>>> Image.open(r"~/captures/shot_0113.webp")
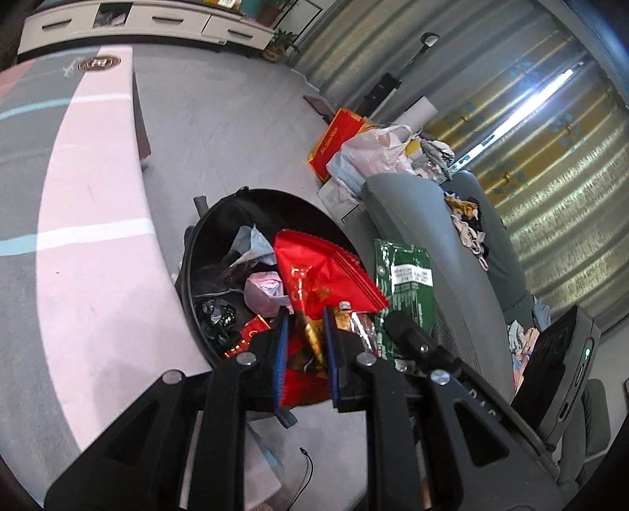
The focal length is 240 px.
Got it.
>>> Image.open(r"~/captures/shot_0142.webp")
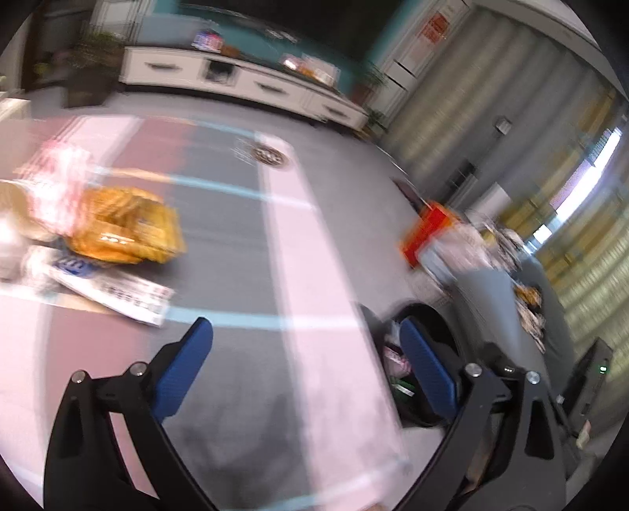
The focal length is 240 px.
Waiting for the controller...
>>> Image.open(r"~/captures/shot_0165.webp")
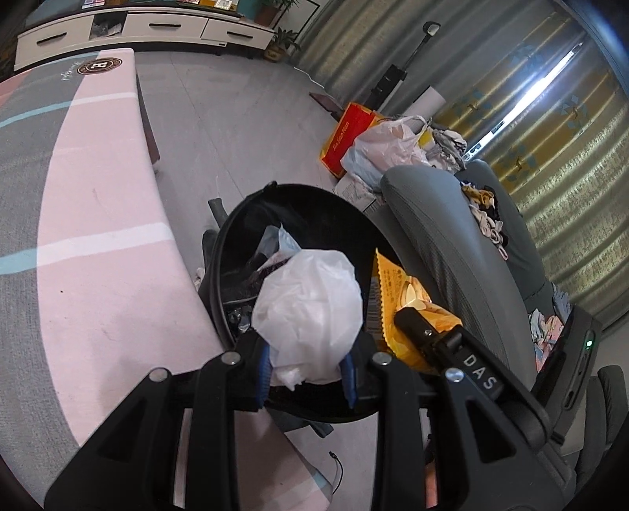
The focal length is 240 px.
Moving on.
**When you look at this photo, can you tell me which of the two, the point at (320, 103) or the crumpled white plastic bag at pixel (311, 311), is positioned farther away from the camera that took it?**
The point at (320, 103)

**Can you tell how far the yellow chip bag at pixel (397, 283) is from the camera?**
17.1cm

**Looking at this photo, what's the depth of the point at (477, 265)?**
53.1cm

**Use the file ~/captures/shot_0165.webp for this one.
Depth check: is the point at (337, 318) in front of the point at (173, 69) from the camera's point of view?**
Yes

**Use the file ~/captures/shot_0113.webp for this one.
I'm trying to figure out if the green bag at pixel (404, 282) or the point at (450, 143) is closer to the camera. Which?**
The green bag at pixel (404, 282)

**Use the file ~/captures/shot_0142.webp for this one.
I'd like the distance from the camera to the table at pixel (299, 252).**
34.9cm

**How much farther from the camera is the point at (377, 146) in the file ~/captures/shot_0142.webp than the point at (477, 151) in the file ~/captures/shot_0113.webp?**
125.8cm

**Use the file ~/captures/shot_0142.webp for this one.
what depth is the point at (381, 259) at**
119.1cm

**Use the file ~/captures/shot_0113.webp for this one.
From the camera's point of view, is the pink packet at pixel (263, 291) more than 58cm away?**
No

